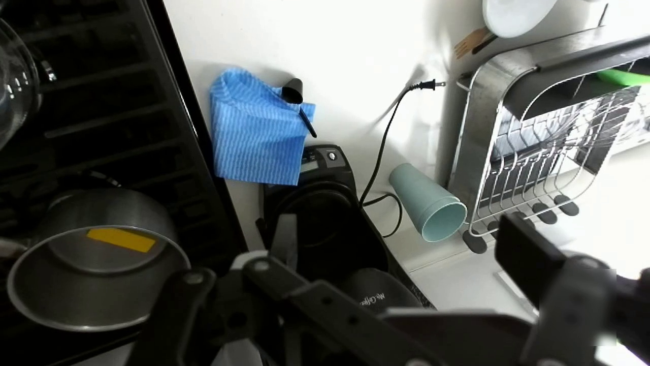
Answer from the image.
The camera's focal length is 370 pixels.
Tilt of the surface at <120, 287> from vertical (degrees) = 13
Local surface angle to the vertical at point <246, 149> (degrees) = 83
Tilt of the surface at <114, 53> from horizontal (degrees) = 4
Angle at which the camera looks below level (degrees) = 47
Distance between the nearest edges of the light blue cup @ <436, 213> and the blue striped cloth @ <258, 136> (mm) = 204
